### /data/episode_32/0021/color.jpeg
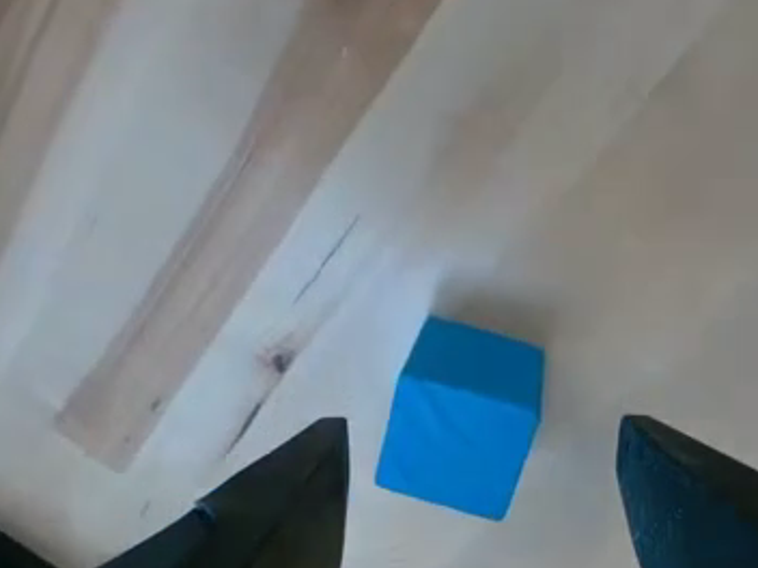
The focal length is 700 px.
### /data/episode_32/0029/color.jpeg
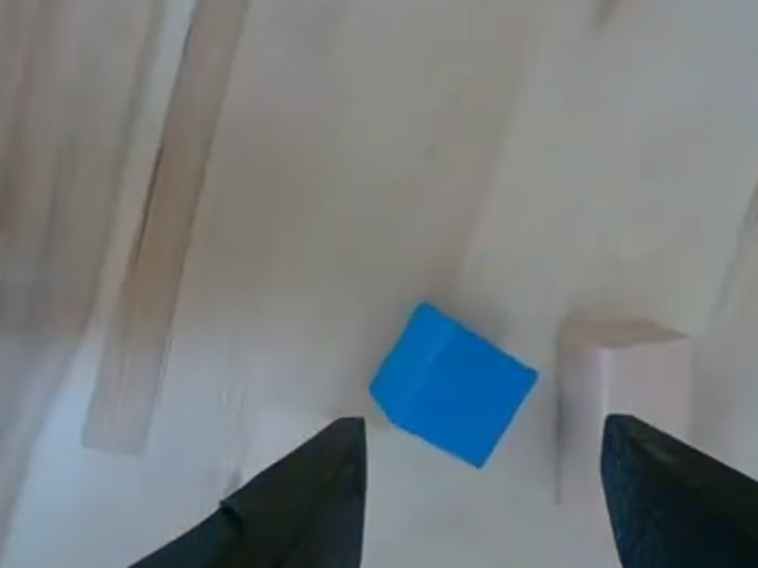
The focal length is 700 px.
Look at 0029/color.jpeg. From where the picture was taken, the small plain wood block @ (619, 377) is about 0.214 meters away.
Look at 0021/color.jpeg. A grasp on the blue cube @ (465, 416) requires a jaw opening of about 0.029 meters.
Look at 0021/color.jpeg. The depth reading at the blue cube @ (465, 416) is 0.141 meters.
